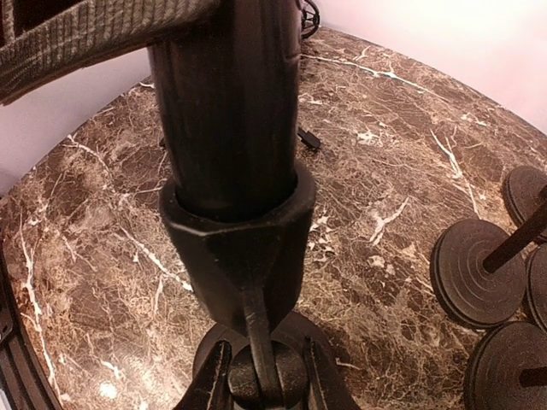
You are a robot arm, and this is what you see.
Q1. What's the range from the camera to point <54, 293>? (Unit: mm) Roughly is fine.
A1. 266 millimeters

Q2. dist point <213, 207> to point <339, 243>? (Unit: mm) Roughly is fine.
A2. 221 millimeters

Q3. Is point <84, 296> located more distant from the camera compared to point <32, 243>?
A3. no

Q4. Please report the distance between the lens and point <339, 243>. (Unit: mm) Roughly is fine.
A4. 268 millimeters

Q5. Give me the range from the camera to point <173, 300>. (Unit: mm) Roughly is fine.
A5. 254 millimeters

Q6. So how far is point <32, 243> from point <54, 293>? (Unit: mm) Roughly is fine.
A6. 97 millimeters

